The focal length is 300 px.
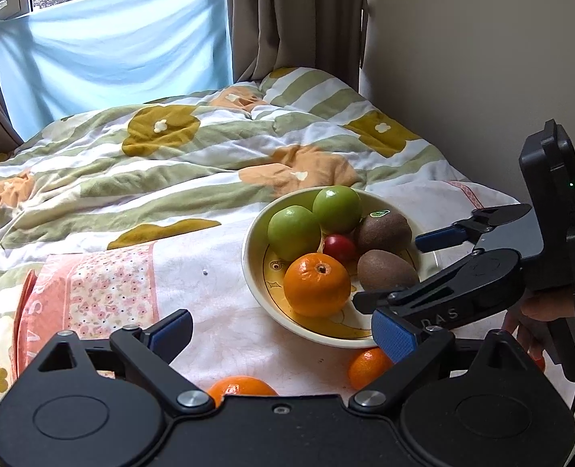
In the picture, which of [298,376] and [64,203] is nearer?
[298,376]

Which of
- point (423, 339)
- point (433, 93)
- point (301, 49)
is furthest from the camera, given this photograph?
point (301, 49)

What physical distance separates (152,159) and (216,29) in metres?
0.84

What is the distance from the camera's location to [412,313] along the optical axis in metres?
0.15

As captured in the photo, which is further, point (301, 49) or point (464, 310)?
point (301, 49)

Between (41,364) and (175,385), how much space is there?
48mm

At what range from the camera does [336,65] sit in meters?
1.29

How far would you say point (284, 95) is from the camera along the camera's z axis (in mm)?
1057

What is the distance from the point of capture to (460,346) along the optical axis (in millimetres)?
85

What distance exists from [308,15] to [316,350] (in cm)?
126.4

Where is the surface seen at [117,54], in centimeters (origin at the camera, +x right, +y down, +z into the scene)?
(-77.1, -83.0, 103.1)

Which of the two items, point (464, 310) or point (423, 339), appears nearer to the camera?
point (423, 339)

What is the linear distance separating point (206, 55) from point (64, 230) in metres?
1.06

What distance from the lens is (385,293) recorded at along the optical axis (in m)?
0.21

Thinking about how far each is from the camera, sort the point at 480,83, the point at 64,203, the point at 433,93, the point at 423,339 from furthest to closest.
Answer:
the point at 433,93 > the point at 480,83 > the point at 64,203 > the point at 423,339

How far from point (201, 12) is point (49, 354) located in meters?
1.48

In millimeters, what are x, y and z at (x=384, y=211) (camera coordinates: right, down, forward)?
(104, -24, 309)

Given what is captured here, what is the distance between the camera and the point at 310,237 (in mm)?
288

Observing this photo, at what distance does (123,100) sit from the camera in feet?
3.84

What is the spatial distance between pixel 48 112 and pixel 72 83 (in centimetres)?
19.4

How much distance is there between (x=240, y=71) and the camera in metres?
1.19

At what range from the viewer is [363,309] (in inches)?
8.59

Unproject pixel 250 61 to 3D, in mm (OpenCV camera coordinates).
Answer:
(-154, -744, 1135)
